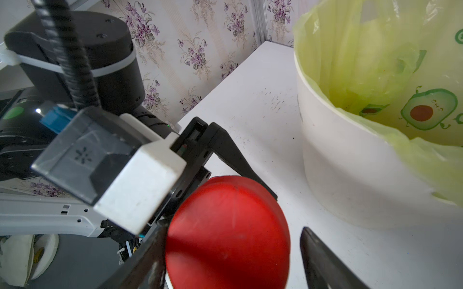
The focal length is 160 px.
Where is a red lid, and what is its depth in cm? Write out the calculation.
Location: (227, 245)
Edges: (168, 232), (289, 232)
Apparent size = 289 - 168 = 121 px
Actual size ≈ 6.3 cm
Distance from the camera = focal length · actual size / apparent size = 160 · 6.3 / 121 = 8.3 cm
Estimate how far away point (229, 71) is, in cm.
75.8
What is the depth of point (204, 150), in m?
0.15
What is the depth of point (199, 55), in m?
0.64
